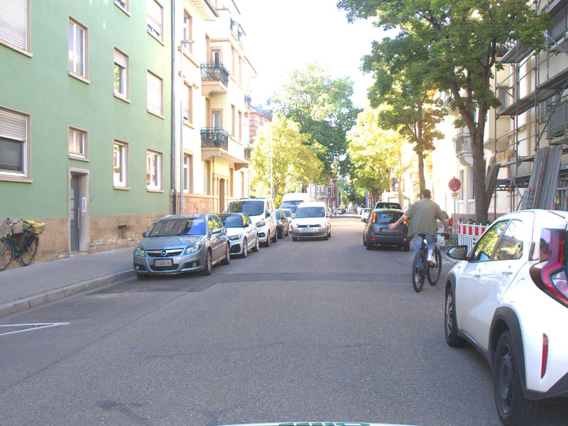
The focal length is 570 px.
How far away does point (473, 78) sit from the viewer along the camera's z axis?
68.1ft

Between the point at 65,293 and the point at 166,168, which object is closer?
the point at 65,293

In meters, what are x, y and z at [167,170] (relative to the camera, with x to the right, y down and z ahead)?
(-5.07, -1.76, 24.95)

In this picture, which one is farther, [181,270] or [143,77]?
[143,77]

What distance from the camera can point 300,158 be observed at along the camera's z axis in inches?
2585

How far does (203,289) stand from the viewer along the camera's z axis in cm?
1120

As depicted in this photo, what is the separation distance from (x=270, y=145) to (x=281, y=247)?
39256 millimetres

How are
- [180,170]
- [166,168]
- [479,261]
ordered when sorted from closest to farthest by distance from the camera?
[479,261] < [166,168] < [180,170]

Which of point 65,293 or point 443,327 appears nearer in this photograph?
point 443,327

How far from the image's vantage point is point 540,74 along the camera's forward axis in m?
19.9

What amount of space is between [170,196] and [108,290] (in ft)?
46.4

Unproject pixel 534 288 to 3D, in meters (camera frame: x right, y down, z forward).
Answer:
(1.73, 0.50, 3.94)

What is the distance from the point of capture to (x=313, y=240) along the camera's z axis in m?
26.4

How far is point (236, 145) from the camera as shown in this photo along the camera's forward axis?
34965 millimetres

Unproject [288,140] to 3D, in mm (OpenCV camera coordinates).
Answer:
(495, -7417, 61524)

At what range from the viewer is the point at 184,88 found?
27.2 m

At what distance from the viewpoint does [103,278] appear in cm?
1281

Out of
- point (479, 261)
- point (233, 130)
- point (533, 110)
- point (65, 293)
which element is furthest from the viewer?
point (233, 130)

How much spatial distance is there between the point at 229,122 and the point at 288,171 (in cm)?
2644

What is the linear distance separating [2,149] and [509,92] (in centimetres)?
2061

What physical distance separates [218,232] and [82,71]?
7.07 m

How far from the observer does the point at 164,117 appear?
24385 millimetres

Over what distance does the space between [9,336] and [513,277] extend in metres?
6.18
